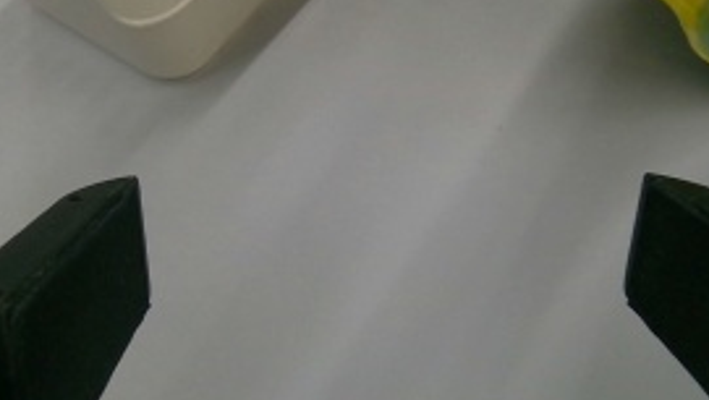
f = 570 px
3D distance between the spot at pixel 223,359 and the spot at pixel 257,92 ... 12.1 centimeters.
the spot at pixel 257,92 observed depth ... 26.3 centimeters.
the spot at pixel 487,166 observed depth ... 24.4 centimeters.
the spot at pixel 145,173 distance to camera ... 24.8 centimeters.
the spot at pixel 223,359 range from camera ... 21.4 centimeters.
the spot at pixel 210,129 camera distance ... 25.6 centimeters.
distance camera to the spot at pixel 330,171 ... 24.5 centimeters.
viewer distance to the spot at pixel 425,184 ... 24.1 centimeters.
